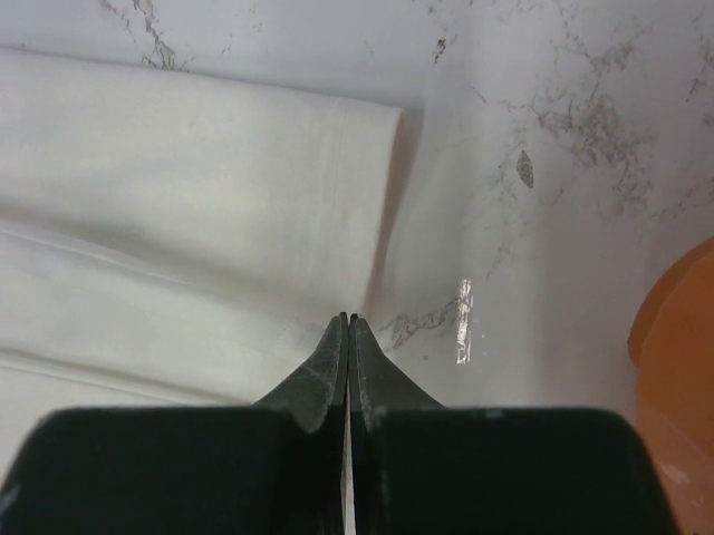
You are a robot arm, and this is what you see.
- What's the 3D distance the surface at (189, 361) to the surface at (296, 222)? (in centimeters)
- 7.9 cm
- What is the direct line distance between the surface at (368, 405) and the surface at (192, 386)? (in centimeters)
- 13.8 cm
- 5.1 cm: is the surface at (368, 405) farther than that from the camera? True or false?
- true
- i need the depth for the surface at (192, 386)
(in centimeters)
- 19.2 cm
